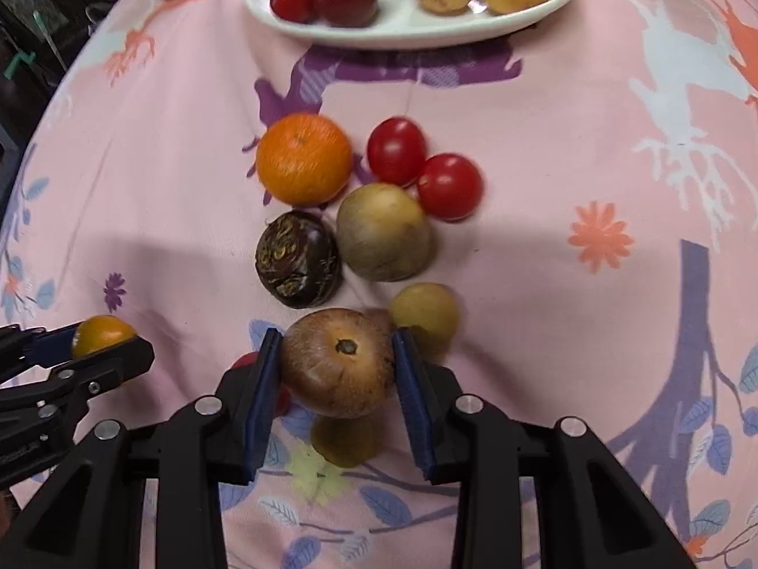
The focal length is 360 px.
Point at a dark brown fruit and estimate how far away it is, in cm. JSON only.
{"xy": [298, 265], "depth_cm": 14.9}
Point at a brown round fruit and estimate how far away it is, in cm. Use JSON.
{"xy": [337, 357], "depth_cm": 11.3}
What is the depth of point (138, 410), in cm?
17.9
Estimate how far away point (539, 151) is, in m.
0.15
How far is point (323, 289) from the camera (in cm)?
15.2
